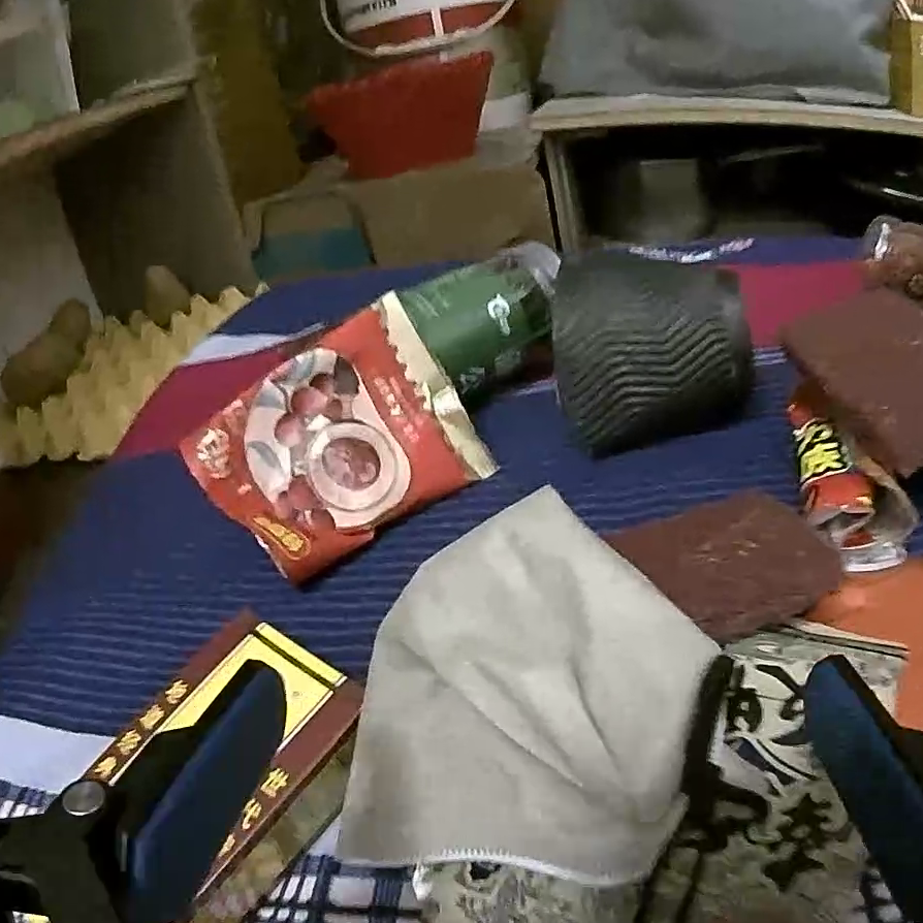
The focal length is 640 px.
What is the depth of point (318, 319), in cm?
36.2
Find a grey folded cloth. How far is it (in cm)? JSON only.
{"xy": [532, 699], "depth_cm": 12.5}
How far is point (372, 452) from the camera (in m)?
0.228
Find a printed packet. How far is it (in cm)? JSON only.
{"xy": [707, 905], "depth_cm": 10.4}
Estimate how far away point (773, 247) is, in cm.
36.1
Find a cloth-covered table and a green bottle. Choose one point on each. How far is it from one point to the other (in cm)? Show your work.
Cloth-covered table: pixel (356, 554), depth ≈ 22.3 cm
Green bottle: pixel (480, 322), depth ≈ 26.3 cm
Offset in the image plane ≈ 10.2 cm
Depth offset = 26.3 - 22.3 = 4.0 cm
Distance = sqrt(offset in the image plane^2 + depth offset^2) = sqrt(10.2^2 + 4.0^2) = 11.0 cm
